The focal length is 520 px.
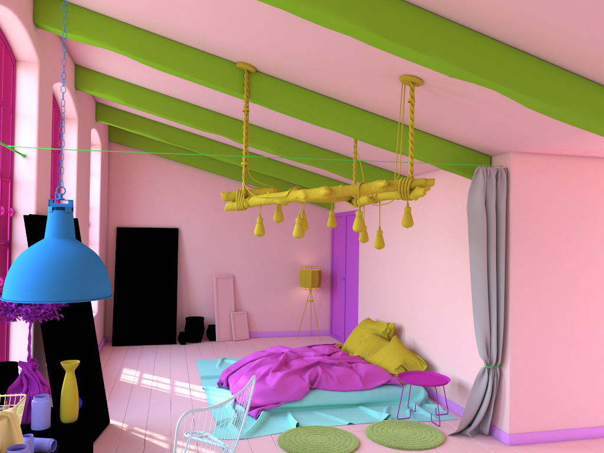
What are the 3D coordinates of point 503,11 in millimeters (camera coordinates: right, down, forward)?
(1145, -1256, 2972)

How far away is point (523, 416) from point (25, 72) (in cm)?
578

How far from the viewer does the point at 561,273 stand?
537cm

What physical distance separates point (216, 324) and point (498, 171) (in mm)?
6564

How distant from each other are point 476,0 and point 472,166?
277 cm

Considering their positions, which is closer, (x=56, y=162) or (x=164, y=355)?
(x=56, y=162)

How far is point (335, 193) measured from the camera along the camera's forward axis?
4241 mm

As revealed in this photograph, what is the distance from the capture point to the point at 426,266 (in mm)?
6960

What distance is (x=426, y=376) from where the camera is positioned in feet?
20.2

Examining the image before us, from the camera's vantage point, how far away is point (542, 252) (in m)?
5.32

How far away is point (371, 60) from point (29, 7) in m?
2.88

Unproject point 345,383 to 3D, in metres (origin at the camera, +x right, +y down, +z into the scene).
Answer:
(0.53, 1.84, 6.41)

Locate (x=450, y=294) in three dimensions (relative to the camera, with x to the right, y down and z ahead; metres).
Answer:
(1.80, 0.74, 6.33)

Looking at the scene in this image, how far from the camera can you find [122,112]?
8299 mm

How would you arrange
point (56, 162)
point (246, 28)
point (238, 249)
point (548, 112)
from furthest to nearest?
point (238, 249), point (56, 162), point (246, 28), point (548, 112)

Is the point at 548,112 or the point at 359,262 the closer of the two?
the point at 548,112

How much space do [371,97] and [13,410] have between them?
3.72m

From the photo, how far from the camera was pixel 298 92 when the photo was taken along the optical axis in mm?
5055

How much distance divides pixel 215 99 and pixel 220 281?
487 centimetres

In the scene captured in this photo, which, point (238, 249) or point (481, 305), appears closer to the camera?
point (481, 305)

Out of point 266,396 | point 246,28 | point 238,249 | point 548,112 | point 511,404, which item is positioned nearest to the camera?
point 548,112

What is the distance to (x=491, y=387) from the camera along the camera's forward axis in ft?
17.3

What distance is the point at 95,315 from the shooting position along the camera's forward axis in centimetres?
865
